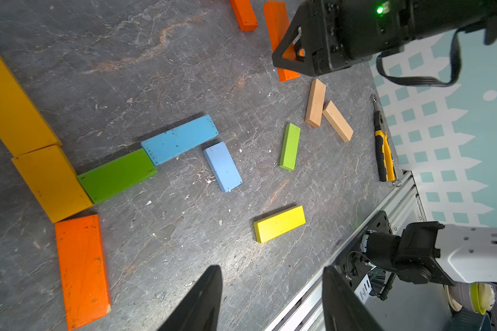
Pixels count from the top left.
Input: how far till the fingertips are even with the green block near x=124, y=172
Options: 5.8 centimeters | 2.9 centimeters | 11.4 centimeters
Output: 11.4 centimeters
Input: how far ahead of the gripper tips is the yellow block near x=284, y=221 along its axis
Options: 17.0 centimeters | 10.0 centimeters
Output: 17.0 centimeters
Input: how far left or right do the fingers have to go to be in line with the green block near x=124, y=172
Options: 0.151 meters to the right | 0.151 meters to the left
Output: 0.151 meters to the left
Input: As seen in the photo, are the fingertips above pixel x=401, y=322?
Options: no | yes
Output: yes
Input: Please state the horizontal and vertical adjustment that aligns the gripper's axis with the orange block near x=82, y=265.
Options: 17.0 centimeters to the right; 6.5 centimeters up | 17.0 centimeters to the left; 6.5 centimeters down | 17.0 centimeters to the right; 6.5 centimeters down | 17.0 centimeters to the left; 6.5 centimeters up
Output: 17.0 centimeters to the left; 6.5 centimeters down
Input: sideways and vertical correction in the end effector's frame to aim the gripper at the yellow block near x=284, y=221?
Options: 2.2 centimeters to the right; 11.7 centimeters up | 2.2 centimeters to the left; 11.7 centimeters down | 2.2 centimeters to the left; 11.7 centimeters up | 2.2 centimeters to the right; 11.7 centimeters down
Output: 2.2 centimeters to the right; 11.7 centimeters down
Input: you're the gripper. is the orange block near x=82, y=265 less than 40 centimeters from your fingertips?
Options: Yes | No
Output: Yes
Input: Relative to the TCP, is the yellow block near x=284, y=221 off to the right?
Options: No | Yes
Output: Yes
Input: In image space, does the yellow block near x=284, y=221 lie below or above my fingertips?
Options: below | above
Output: above
